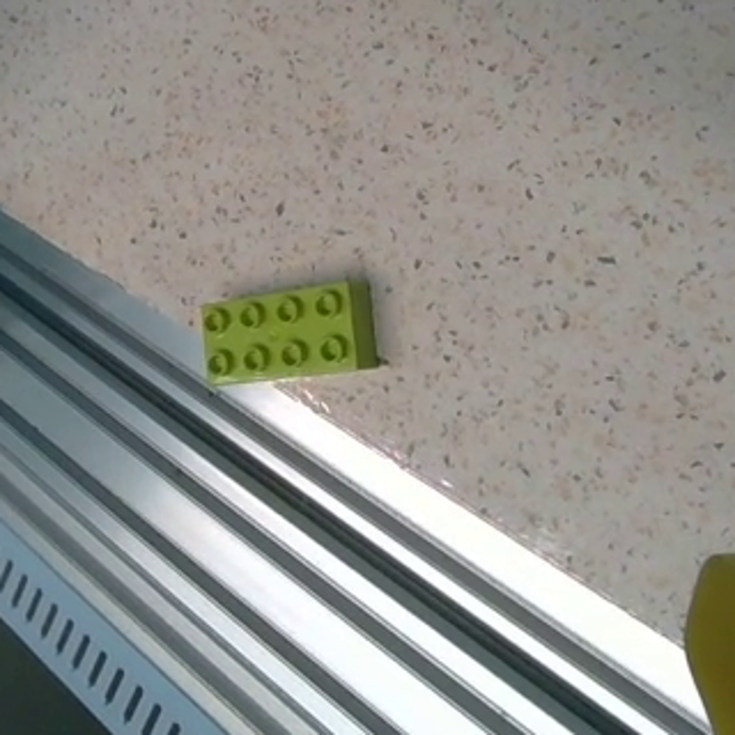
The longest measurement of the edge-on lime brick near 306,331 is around 6.5 cm.
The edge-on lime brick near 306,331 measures 3.1 cm across.
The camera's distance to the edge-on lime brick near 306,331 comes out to 32.7 cm.
